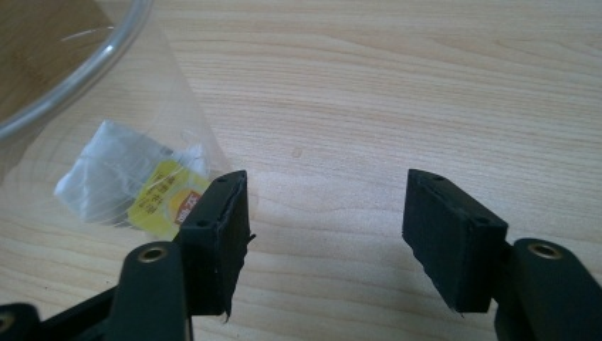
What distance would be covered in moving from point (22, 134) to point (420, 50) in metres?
0.235

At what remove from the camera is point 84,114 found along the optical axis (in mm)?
191

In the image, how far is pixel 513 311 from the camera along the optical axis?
0.062 m

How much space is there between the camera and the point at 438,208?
0.259 ft

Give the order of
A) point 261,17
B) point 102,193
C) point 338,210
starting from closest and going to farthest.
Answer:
point 102,193, point 338,210, point 261,17

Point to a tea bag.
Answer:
[134, 186]

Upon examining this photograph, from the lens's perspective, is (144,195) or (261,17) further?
(261,17)

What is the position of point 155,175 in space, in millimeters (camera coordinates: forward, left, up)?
(117, 55, -2)

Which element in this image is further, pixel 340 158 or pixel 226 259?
pixel 340 158

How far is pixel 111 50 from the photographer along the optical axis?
0.712 feet

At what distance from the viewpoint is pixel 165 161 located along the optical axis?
0.393 ft

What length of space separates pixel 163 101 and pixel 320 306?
145 mm

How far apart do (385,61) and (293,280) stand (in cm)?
12.5

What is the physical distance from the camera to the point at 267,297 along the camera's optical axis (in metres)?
0.119

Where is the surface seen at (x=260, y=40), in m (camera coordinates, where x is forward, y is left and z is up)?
(0.197, 0.026, 0.083)

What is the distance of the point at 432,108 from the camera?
0.493 ft

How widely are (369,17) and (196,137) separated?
12.7 centimetres

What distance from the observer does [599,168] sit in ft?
0.404
